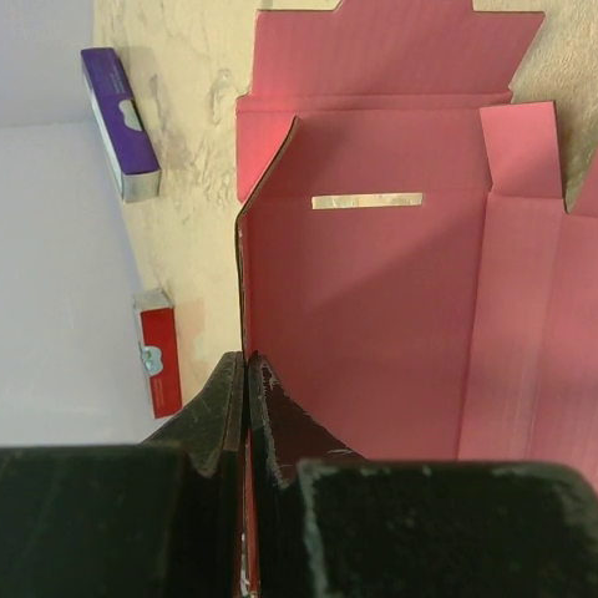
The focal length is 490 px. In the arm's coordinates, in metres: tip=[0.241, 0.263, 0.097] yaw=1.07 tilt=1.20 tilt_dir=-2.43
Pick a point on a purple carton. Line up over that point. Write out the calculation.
Purple carton: pixel (127, 143)
Spot straight below the gripper: (436, 317)
Offset right in the picture: about -0.433 m
Offset up in the picture: about -0.029 m (measured parallel to the ground, though from here the point appears above the landing spot)
Picture right, in the arm's axes = (cos(yaw), sin(yaw)) = (cos(1.07), sin(1.07)) = (0.480, 0.877)
Picture up, in the arm's axes = (-sin(yaw), cos(yaw)) = (-0.877, 0.480)
Move = offset right * picture right + offset up * picture up = -0.433 * (0.480, 0.877) + (-0.029) * (-0.877, 0.480) = (-0.182, -0.394) m
Target = tip + move = (0.241, 0.263) + (-0.182, -0.394) = (0.059, -0.131) m
Distance to move = sqrt((-0.182)^2 + (-0.394)^2) = 0.434 m
Already lined up (within 0.02 m)? 0.434 >= 0.02, so no
